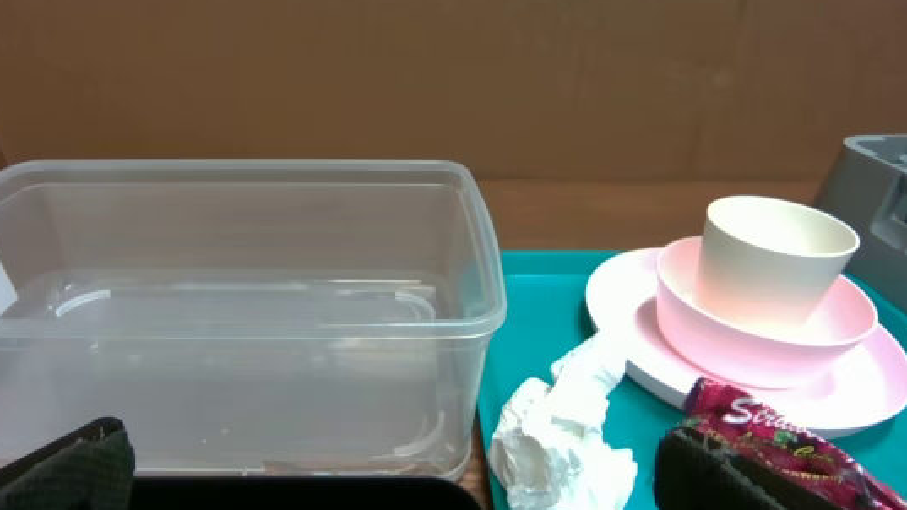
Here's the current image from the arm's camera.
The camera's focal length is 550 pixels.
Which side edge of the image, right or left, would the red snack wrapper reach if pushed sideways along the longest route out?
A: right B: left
B: left
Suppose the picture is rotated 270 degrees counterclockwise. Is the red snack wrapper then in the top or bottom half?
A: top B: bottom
B: bottom
